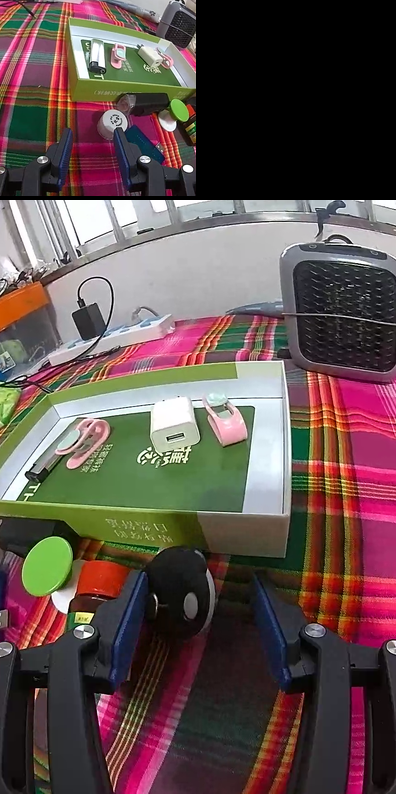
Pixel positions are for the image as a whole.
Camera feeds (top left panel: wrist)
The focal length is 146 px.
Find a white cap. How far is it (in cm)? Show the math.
Position in the image: (112, 122)
Edge pixels: (99, 132), (124, 114)
Span in pixels = √((124 - 99)² + (132 - 114)²) = 31 px
Actual span ≈ 3.1 cm
Depth = focal length · actual span / span in pixels = 146 · 3.1 / 31 = 14.6 cm
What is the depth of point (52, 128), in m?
0.134
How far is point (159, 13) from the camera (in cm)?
65.9
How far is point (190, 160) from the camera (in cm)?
14.8
